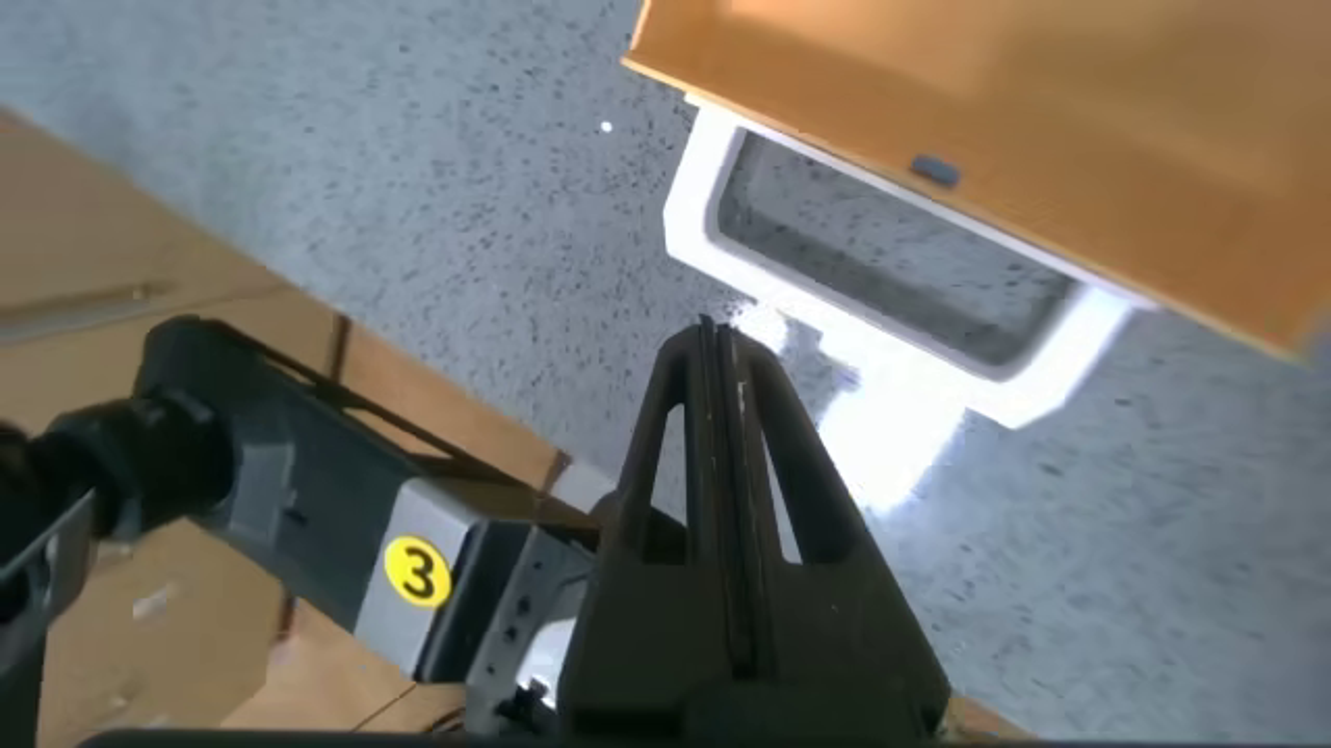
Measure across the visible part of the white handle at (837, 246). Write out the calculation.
Real size ≈ 14.6 cm
Edges: (678, 169), (1089, 369)
Size in the image = √((1089 − 678)² + (369 − 169)²) = 457 px
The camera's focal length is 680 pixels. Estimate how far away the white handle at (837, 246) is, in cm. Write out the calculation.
Distance from the camera = focal length × real size ÷ size in the image = 680 × 14.6 ÷ 457 = 21.7 cm
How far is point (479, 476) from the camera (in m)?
0.432
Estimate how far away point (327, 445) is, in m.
0.427
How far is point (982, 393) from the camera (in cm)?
22.1
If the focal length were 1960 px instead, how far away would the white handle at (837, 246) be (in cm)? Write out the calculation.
Distance from the camera = focal length × real size ÷ size in the image = 1960 × 14.6 ÷ 457 = 62.6 cm
